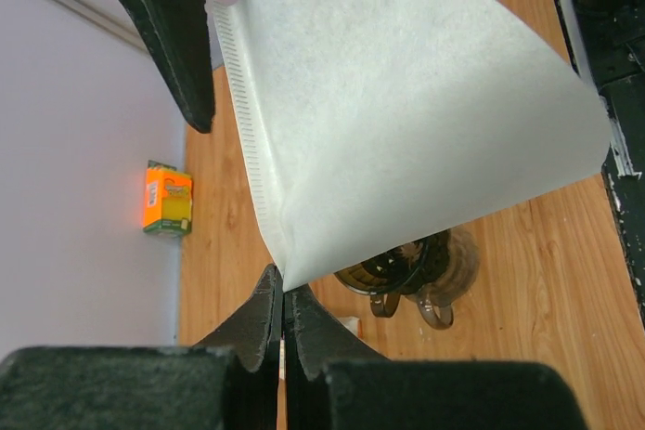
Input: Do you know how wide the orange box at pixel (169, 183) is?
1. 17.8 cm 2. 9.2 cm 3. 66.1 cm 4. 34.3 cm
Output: 2
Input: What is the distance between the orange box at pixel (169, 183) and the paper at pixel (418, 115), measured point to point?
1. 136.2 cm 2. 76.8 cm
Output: 2
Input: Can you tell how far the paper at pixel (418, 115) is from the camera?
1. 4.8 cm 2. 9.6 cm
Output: 2
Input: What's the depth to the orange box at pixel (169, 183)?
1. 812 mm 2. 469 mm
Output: 1
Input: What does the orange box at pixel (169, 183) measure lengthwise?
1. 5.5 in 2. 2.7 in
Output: 1
